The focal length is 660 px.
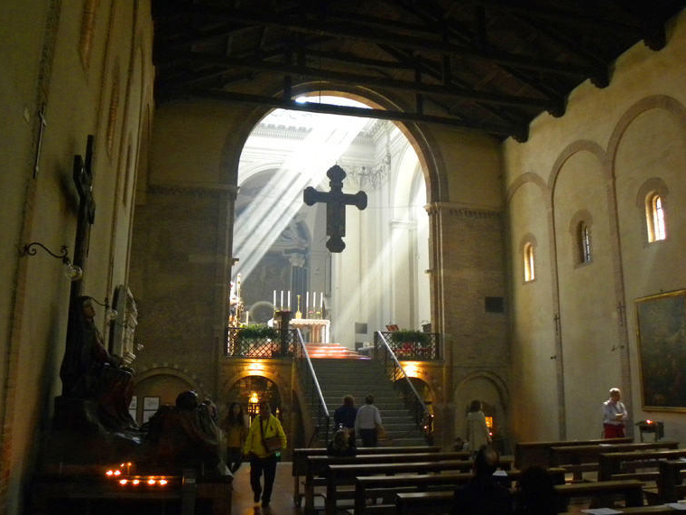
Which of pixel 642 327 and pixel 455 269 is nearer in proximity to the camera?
pixel 642 327

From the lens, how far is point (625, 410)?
13588mm

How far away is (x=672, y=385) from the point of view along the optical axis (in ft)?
44.9

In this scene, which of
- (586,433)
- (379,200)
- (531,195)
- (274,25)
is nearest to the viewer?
(274,25)

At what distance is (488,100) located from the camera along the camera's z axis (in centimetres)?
1748

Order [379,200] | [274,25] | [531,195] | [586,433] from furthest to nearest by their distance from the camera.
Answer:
[379,200] → [531,195] → [586,433] → [274,25]

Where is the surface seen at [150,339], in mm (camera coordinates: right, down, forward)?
(-5130, 2174, 17565)

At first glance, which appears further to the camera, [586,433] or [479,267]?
[479,267]

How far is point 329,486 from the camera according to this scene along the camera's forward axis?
714 centimetres

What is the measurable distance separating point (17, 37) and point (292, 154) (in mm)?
26386

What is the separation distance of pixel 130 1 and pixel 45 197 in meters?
5.79

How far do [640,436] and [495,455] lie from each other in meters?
11.2

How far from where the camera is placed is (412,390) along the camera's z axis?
53.4 feet

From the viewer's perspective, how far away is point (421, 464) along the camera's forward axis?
7.53 meters

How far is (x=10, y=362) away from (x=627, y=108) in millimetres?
14632

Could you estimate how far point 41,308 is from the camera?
5.92 m

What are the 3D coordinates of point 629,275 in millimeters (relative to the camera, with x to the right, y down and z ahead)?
(6578, 404, 15320)

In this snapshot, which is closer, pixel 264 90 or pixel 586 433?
pixel 586 433

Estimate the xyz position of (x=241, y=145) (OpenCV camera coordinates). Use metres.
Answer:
(-2.98, -3.29, 19.38)

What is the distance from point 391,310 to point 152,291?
40.0 feet

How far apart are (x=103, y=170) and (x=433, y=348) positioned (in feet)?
42.6

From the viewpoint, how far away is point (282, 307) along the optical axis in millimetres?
31913

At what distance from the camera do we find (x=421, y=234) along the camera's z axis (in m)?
27.9
